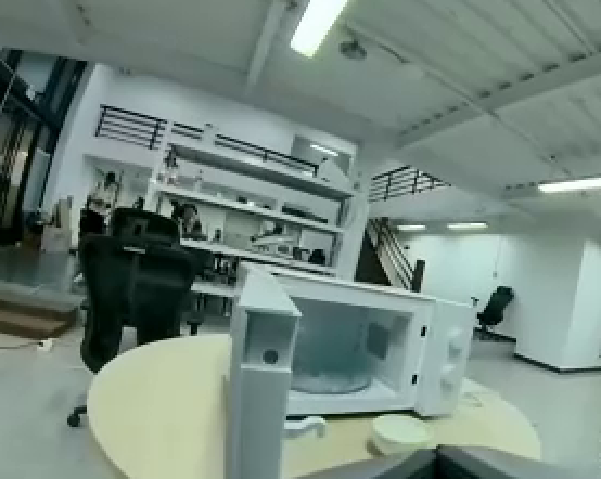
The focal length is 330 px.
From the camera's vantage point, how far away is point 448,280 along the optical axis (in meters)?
5.886

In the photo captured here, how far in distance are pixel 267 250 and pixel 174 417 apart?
9.718 ft

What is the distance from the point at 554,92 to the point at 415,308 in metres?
2.485

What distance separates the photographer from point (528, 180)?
406.0cm

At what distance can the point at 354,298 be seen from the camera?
566 mm

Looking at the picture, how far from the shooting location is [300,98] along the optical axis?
3.812 meters

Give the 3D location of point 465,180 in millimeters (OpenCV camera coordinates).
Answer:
(2326, -928, 4394)

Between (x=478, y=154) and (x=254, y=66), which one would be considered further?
(x=478, y=154)

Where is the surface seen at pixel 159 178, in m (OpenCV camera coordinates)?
(-1.263, -0.540, 3.092)

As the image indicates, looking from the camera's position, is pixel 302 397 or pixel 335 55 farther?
pixel 335 55

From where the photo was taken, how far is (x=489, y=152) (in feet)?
12.100

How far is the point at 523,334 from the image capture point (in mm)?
4508

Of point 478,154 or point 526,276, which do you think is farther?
point 526,276

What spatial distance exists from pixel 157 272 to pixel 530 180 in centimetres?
472.7

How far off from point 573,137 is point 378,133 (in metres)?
2.306

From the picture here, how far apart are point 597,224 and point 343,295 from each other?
5580mm

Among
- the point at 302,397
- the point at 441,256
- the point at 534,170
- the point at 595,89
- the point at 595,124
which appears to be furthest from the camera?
the point at 441,256

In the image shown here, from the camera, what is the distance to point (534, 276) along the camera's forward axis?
450.8 centimetres

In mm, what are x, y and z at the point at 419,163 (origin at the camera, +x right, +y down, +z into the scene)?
(1524, -1056, 4200)

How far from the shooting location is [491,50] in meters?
2.102

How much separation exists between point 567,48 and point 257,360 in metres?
2.759

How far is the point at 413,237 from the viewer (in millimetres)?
6830

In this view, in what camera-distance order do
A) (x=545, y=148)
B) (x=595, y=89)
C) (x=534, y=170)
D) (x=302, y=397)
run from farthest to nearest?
1. (x=534, y=170)
2. (x=545, y=148)
3. (x=595, y=89)
4. (x=302, y=397)
